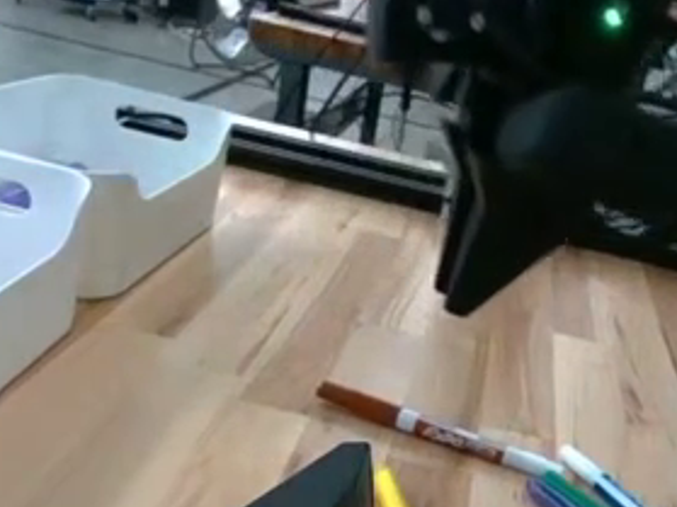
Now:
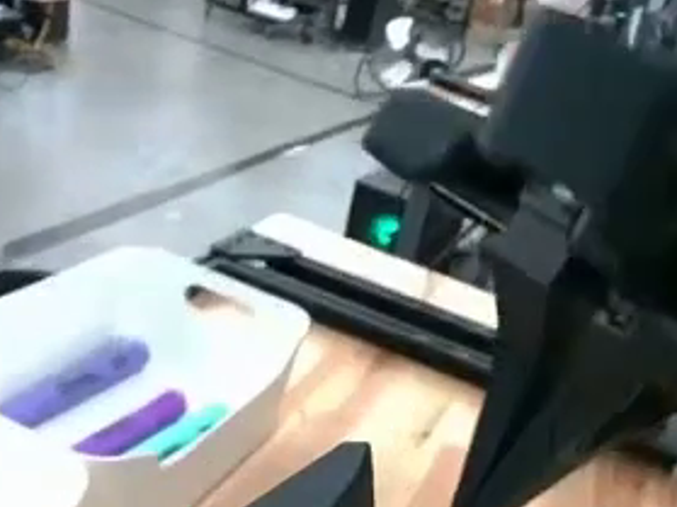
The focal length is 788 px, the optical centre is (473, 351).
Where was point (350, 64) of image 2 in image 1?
[182, 39]
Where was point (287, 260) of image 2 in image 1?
hidden
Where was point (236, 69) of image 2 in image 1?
[60, 51]
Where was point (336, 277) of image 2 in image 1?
[236, 130]
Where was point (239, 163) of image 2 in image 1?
hidden
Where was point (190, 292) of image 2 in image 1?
[119, 114]
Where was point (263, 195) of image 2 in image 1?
hidden
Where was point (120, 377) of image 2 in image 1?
hidden
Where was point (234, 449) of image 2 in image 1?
[186, 221]
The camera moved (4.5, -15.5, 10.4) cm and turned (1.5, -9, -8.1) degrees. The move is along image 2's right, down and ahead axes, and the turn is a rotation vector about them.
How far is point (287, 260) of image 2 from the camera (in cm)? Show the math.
Same point in image 1: hidden, so can't triangulate
Depth ≈ 71.3 cm
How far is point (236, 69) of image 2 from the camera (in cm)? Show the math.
Same point in image 1: (60, 51)
Lens distortion: small
Corrected for the turn = (60, 51) rotated by (-1.5, 9, 8.1) degrees = (250, 49)
Disparity in y = 49 - 69 = -20 px
Pixels from centre = 49 - 351 = -302 px
Depth = (focal length · move down - pixels from centre · move ahead) / disparity = (788 · (-15.5) - (-302) · 10.4) / (-20) = (-12214 - (-3140.8)) / (-20) = -9073.2 / (-20) = 453.7 cm
